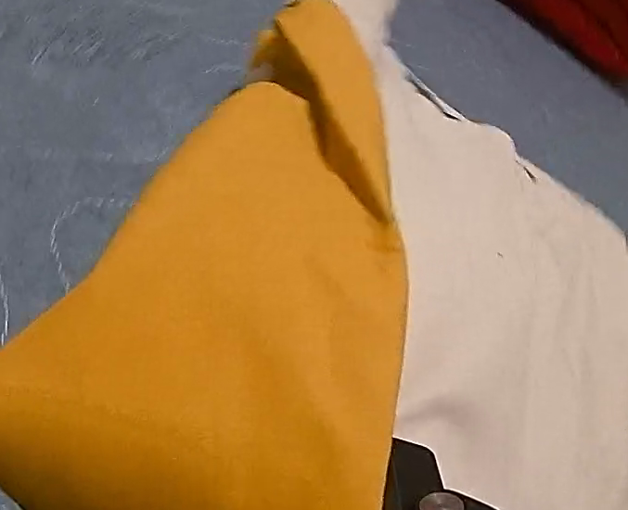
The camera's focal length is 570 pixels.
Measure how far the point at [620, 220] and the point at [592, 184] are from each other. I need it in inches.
About 1.9 in, straight-line.

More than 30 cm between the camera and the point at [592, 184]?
Yep.

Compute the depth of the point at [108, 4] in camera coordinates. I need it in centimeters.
Estimated at 36.4 cm.

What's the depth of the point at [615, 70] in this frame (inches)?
28.7 in, roughly.

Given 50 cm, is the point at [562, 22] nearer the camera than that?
Nope.

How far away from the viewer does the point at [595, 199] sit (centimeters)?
Approximately 52.7 cm.

